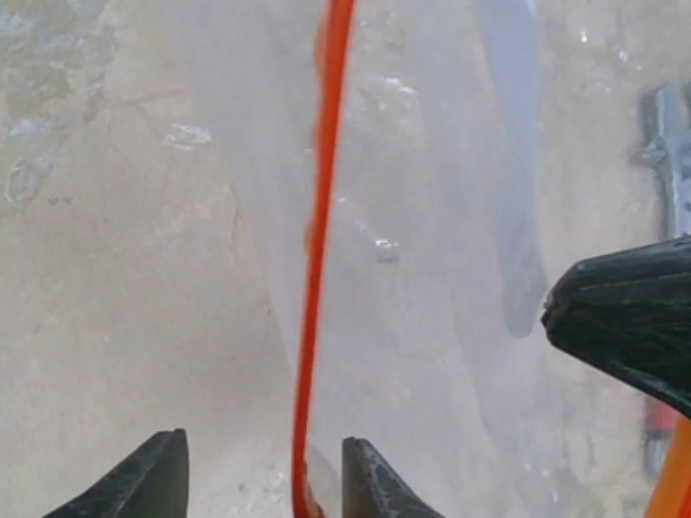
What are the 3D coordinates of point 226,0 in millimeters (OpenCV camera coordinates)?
(-58, -124, 369)

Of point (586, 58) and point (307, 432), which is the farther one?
point (586, 58)

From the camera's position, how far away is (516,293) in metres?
0.427

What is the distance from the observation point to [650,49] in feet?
1.640

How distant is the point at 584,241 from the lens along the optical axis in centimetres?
45.5

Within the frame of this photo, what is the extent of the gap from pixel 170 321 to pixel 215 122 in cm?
9.7

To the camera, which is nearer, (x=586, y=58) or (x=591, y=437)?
(x=591, y=437)

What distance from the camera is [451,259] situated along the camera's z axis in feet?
1.344

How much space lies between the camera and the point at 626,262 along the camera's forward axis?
13.5 cm

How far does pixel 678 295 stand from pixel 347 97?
0.938 feet

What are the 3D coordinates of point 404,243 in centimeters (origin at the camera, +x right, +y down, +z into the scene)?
(3.0, -0.7, 39.7)

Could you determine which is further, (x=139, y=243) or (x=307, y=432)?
(x=307, y=432)

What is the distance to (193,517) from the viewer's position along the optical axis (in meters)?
0.327

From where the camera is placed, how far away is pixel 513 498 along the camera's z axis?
0.409 meters

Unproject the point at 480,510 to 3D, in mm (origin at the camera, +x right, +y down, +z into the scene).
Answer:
(73, 136, 398)

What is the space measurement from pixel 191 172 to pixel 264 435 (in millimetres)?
128

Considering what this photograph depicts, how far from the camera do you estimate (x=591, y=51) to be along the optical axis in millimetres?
476

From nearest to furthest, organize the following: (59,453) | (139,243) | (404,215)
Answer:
(59,453), (139,243), (404,215)

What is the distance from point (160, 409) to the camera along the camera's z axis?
12.88 inches

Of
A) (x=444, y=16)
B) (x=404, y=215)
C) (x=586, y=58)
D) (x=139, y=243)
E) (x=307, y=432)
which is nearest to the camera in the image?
(x=139, y=243)

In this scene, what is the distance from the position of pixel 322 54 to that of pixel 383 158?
6.1cm

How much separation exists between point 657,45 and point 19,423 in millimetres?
442

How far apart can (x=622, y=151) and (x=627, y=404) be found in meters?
0.155
